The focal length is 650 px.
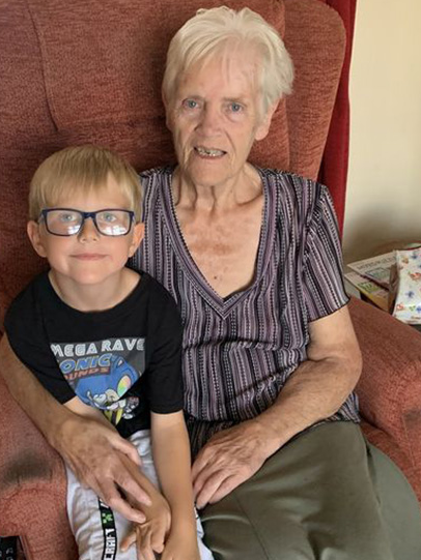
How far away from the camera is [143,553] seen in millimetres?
984

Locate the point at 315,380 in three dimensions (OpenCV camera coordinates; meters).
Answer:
(0.20, 0.20, 1.25)

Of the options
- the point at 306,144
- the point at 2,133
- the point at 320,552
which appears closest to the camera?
the point at 320,552

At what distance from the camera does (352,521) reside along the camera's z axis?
1031mm

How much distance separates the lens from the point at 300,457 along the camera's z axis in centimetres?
116

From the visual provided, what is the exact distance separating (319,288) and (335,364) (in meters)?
0.15

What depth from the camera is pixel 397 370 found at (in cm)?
129

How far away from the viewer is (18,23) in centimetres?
125

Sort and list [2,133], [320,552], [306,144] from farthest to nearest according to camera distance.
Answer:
[306,144], [2,133], [320,552]

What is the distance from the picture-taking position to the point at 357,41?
1982 millimetres

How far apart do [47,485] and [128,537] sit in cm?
15

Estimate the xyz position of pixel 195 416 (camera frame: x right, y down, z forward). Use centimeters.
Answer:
(-3, 27, 128)

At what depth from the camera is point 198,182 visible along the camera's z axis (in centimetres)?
123

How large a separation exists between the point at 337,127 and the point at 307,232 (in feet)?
2.16

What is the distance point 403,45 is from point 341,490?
4.87 feet

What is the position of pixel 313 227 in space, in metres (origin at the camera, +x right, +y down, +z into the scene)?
(0.20, -0.10, 1.31)

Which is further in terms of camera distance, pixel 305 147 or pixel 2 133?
pixel 305 147

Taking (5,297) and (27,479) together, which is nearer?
(27,479)

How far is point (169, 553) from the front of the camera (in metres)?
0.98

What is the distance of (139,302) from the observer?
3.76 ft

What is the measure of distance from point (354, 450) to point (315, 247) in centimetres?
40

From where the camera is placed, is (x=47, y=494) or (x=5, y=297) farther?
(x=5, y=297)

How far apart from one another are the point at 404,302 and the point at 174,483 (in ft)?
2.56
